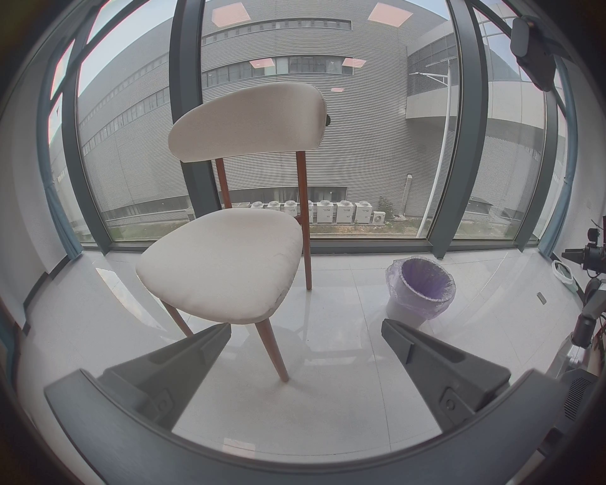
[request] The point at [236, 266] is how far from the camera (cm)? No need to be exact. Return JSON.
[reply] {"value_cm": 26}
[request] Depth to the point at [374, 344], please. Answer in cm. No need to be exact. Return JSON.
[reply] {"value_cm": 54}
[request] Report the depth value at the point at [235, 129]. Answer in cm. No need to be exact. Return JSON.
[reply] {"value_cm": 31}
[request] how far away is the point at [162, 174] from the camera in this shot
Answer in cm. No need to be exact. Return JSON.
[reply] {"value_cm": 76}
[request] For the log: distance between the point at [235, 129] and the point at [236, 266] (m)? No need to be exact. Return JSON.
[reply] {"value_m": 0.30}
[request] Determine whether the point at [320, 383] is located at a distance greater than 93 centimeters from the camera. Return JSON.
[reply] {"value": false}
